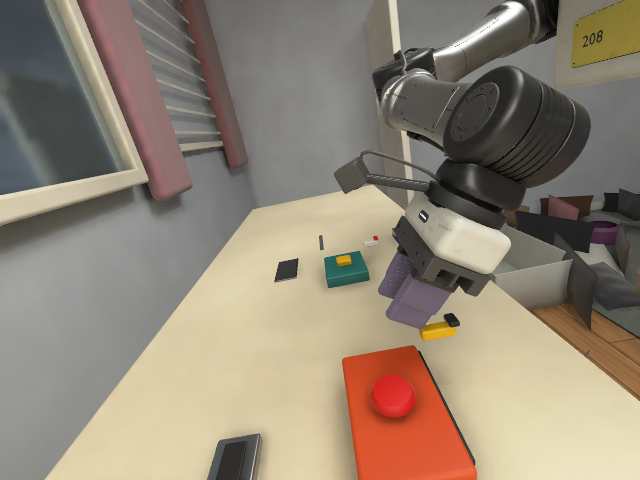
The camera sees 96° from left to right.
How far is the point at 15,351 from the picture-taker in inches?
22.26

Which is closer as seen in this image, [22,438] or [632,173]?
[22,438]

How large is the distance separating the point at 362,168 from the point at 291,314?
0.27 metres

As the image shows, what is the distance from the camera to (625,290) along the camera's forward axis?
162.1cm

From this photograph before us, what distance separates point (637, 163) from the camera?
8.747ft

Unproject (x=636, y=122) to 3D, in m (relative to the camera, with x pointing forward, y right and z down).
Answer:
(2.542, 2.771, -1.029)

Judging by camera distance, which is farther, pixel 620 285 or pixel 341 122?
pixel 341 122

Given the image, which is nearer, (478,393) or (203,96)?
(478,393)

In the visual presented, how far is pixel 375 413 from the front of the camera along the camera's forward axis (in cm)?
23.1

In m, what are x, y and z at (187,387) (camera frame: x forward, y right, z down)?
(0.342, -0.156, 0.174)

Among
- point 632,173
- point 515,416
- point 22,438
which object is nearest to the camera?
point 515,416

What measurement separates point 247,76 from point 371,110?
1.05 m

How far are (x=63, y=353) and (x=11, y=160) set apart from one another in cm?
42.5

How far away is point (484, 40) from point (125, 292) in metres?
1.08

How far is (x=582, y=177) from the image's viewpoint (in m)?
2.69

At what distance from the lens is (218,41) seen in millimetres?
2244

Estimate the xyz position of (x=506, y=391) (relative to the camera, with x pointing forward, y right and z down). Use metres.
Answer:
(0.259, 0.166, 0.135)

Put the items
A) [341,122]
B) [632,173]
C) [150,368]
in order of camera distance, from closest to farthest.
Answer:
[150,368] < [341,122] < [632,173]

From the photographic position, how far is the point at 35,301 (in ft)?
2.04

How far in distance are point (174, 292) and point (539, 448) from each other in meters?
1.18

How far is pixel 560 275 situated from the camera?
5.357 ft

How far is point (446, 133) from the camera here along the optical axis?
9.65 inches

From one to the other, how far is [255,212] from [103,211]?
490mm
